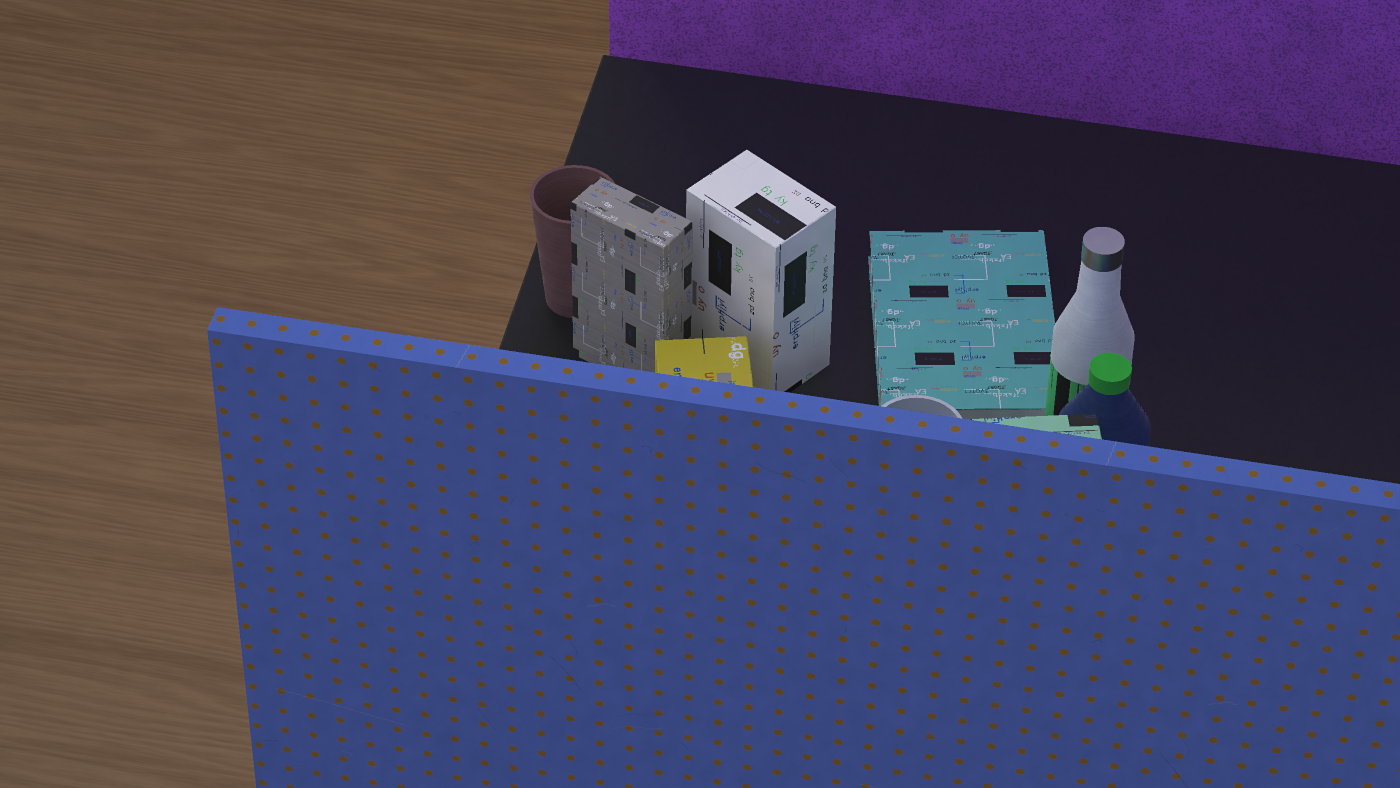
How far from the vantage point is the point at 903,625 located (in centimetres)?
233.2

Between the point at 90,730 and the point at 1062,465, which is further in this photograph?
the point at 90,730

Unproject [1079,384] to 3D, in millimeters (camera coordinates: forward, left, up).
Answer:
(2908, -279, 7)

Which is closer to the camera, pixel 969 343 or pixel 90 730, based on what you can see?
pixel 969 343

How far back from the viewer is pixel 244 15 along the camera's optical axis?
15.790 feet

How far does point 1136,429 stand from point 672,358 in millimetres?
368

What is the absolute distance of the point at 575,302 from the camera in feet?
10.01

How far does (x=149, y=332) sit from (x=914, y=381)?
1.58 m

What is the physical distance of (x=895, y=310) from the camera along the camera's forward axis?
3.09m

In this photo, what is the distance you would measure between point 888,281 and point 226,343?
0.93 meters

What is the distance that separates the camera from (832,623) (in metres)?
2.34

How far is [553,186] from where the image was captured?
10.138ft

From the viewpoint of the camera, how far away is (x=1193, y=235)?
10.493 feet

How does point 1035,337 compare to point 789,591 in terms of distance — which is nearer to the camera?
point 789,591

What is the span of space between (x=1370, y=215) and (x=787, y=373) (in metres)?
0.52

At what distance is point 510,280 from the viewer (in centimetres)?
447.5

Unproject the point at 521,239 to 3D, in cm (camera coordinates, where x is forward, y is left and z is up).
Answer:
(452.5, 20.4, 17.7)
